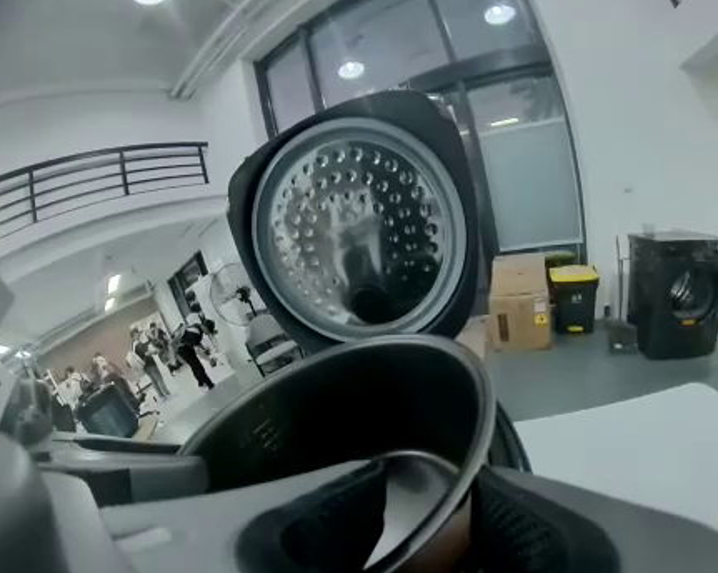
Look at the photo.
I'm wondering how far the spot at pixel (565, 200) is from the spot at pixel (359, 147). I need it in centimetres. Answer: 265.2 centimetres
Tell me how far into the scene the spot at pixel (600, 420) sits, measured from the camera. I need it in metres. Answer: 0.239 metres
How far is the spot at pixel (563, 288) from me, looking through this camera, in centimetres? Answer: 158.4 centimetres
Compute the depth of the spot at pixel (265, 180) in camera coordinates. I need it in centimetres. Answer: 26.6 centimetres
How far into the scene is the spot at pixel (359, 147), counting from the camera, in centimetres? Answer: 22.6 centimetres
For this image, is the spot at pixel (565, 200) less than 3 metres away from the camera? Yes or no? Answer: yes
